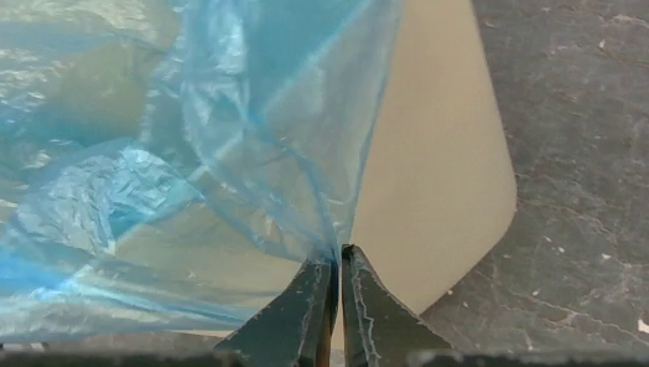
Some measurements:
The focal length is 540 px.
Input: Tell which is farther away: pixel (53,13) or pixel (571,31).
Output: pixel (571,31)
Input: Tell me the distance from the camera to pixel (297,329).
Output: ~3.4 inches
Input: What depth would a depth sensor at the camera report for pixel (555,98)?
Output: ~14.9 inches
Input: Are the camera and pixel (500,231) separated by more than 5 inches? True or false?
Output: true
Input: Between pixel (500,231) and pixel (577,220), how far is it?
Output: ~2.1 inches
Input: distance from camera to pixel (583,273)?
Output: ~12.9 inches
Input: the depth at pixel (577,220)?
Output: ~13.5 inches
